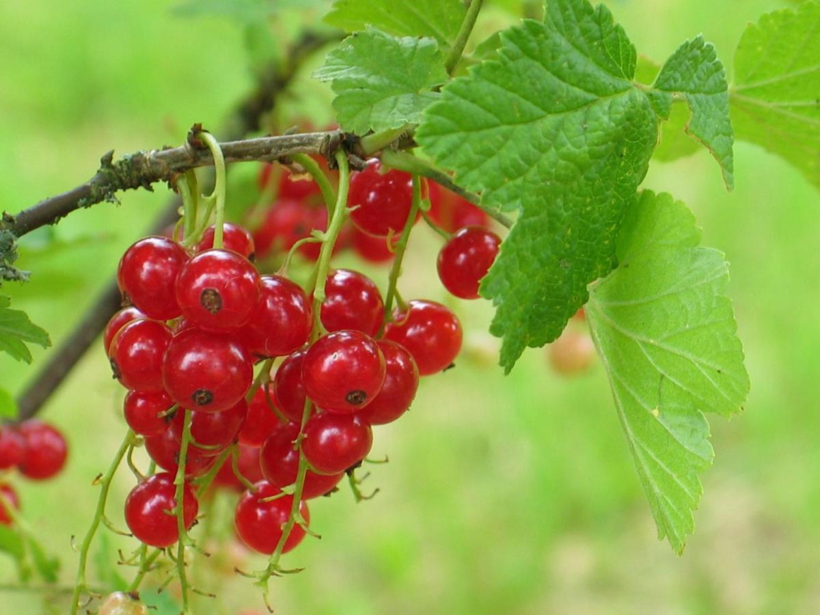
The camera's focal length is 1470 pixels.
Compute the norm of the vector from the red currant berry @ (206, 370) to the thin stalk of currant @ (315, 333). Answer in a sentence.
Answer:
In the real scene, the red currant berry @ (206, 370) and the thin stalk of currant @ (315, 333) are separated by 16 mm, point to point.
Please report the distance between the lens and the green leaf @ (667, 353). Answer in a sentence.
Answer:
The green leaf @ (667, 353) appears at a camera distance of 162 mm.
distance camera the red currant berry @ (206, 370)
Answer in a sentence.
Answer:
The red currant berry @ (206, 370) lies at roughly 150 mm from the camera.
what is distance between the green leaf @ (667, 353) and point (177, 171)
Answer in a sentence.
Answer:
The actual distance between the green leaf @ (667, 353) and point (177, 171) is close to 57 mm.
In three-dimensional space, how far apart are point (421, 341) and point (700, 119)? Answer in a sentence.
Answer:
A straight line from point (421, 341) to point (700, 119) would be 42 mm long.
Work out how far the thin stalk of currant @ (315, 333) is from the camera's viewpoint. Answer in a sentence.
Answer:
Relative to the camera, the thin stalk of currant @ (315, 333) sits at a depth of 162 mm.
